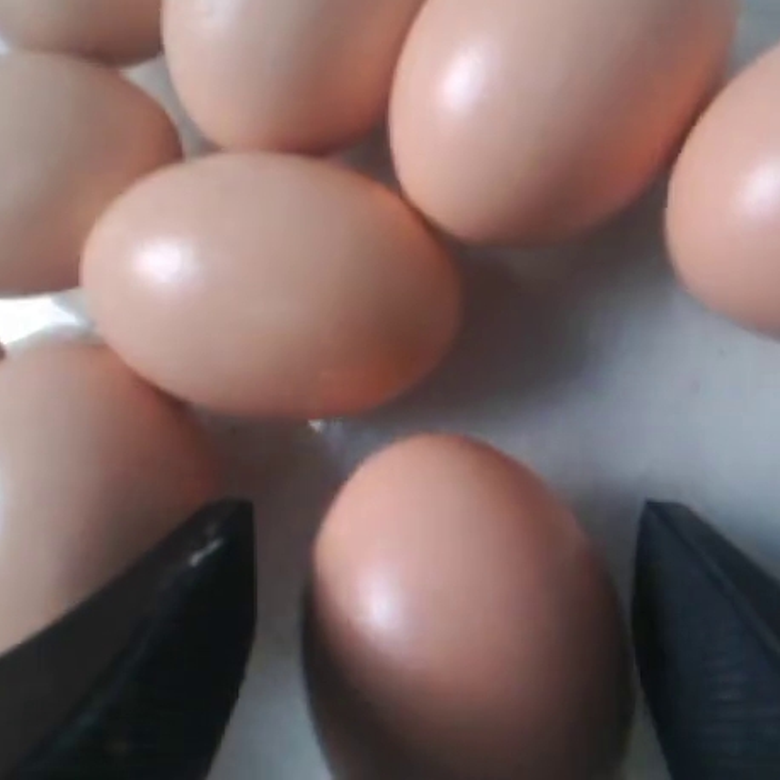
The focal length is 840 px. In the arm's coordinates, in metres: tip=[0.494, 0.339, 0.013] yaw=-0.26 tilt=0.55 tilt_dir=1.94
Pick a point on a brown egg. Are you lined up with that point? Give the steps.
Brown egg: pixel (552, 80)
Spot straight below the gripper: (450, 559)
Gap right in the image: about 0.017 m
Gap up in the image: about 0.064 m
Image right, in the arm's axes = (cos(yaw), sin(yaw)) = (cos(-0.26), sin(-0.26)) = (0.966, -0.257)
Image up, in the arm's axes = (-sin(yaw), cos(yaw)) = (0.257, 0.966)
Move = gap right * image right + gap up * image up = 0.017 * (0.966, -0.257) + 0.064 * (0.257, 0.966) = (0.033, 0.057) m
New position = tip + move = (0.494, 0.339) + (0.033, 0.057) = (0.527, 0.396) m
Distance to move = sqrt(0.033^2 + 0.057^2) = 0.066 m
Lined up (within 0.02 m)? 0.066 >= 0.02, so no
